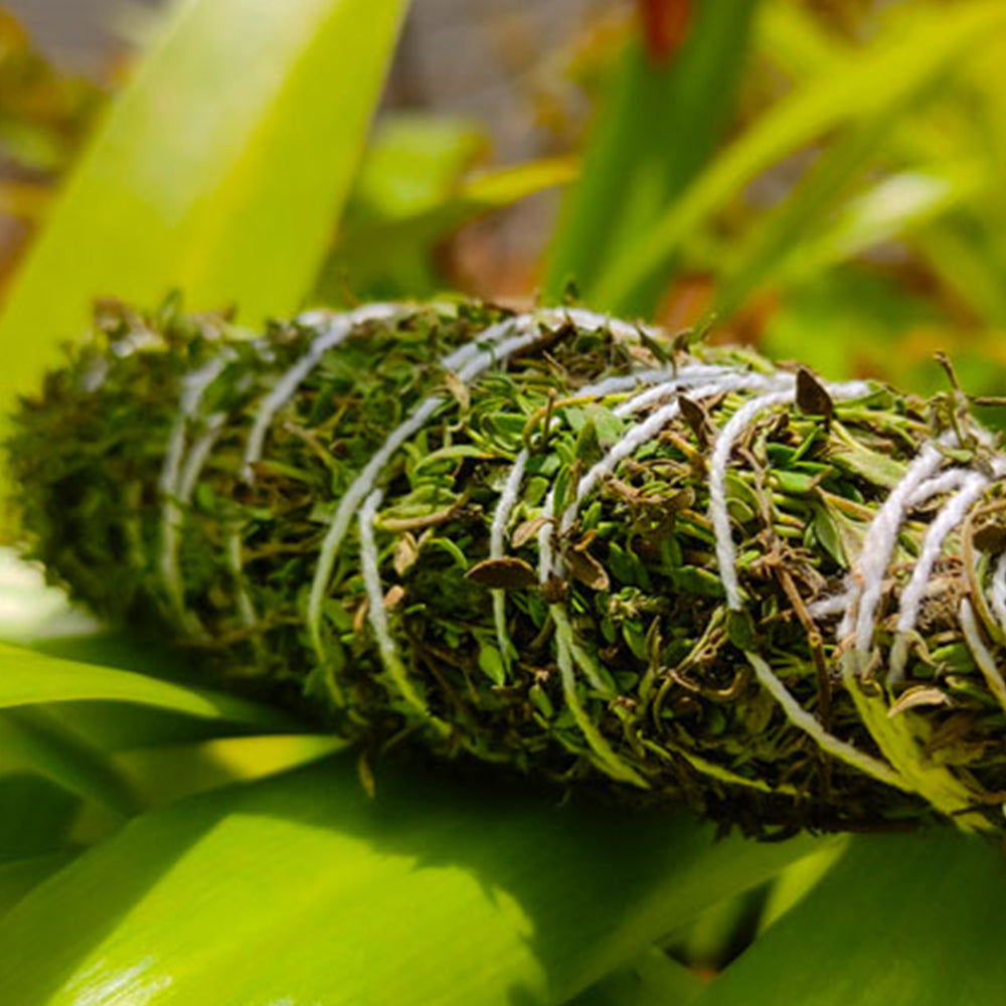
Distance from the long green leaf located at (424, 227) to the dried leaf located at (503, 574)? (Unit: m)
~0.147m
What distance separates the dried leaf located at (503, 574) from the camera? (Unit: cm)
The depth is 19.6cm.
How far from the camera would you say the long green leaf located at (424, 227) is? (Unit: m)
Roughly 0.332m from the viewpoint.
